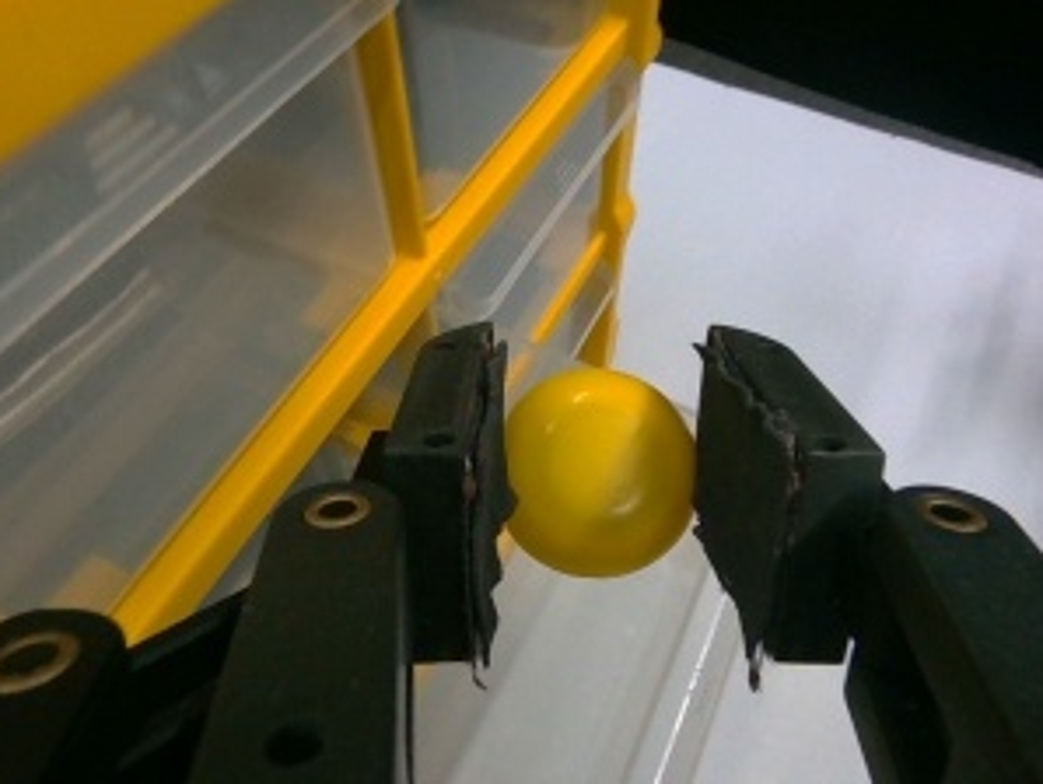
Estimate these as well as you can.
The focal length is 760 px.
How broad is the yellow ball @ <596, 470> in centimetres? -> 2.2
